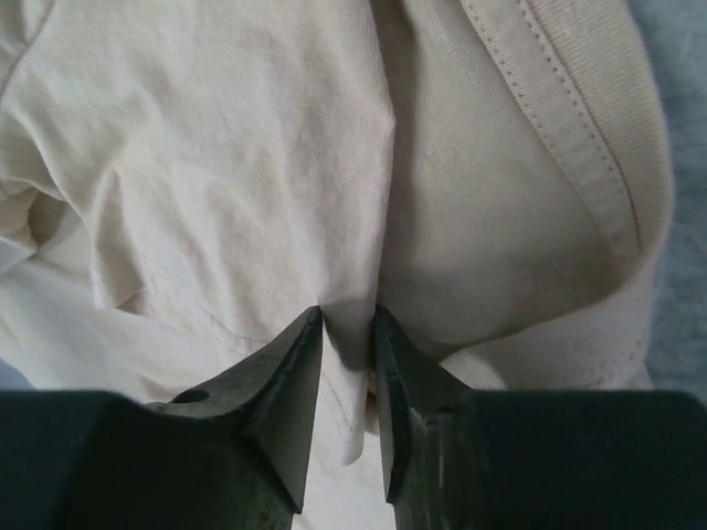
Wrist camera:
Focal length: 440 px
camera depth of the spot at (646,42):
8.4 centimetres
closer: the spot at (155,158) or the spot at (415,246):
the spot at (415,246)
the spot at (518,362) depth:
11.7 centimetres
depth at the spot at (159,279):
22.2 centimetres
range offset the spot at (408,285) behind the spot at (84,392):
10.3 centimetres
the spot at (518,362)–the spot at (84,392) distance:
10.6 centimetres
